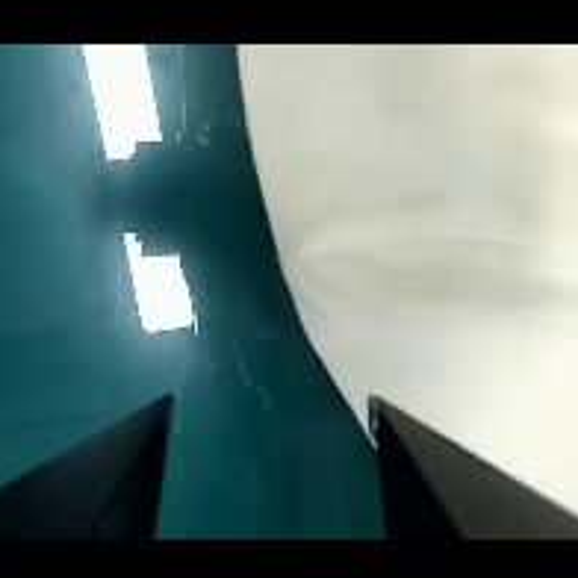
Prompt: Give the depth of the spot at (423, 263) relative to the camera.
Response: 0.213 m

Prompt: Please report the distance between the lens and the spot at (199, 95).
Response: 0.195 m

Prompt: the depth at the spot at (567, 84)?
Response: 0.203 m

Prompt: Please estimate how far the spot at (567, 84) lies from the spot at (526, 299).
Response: 0.064 m

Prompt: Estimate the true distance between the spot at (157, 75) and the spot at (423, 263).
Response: 0.093 m

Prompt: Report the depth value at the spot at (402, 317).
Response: 0.219 m

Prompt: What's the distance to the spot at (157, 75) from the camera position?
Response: 0.192 m

